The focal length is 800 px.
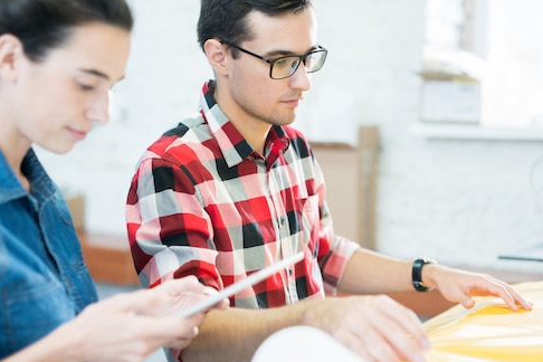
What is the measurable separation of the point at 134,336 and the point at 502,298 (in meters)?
0.78

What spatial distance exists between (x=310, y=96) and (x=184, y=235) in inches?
72.9

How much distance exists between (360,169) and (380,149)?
160 mm

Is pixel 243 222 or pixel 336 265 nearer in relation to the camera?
pixel 243 222

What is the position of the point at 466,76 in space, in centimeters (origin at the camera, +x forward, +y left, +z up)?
(288, -70, 38)

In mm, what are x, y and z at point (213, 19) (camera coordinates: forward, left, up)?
(1695, 122, 342)

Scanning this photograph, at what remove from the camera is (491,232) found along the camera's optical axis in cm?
290

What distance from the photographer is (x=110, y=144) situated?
3.67 metres

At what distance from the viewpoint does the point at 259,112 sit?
162 centimetres

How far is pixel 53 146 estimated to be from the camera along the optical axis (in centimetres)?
106

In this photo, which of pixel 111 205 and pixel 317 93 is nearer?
pixel 317 93

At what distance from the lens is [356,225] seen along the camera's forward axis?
297 cm

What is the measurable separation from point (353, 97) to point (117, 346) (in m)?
2.26

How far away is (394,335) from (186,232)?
0.53 meters

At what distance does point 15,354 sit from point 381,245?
2296mm

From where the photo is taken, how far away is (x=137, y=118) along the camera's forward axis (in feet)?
11.8

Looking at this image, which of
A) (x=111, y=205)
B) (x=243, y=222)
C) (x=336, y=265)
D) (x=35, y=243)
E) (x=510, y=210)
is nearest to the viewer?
(x=35, y=243)

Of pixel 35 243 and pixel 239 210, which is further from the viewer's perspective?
pixel 239 210

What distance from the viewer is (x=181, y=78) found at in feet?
11.4

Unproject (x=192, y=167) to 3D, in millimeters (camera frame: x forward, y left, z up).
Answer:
(1483, 146, 26)

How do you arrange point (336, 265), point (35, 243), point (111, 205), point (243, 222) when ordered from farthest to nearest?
point (111, 205) → point (336, 265) → point (243, 222) → point (35, 243)

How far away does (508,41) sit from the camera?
305cm

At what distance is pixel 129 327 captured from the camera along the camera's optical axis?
92cm
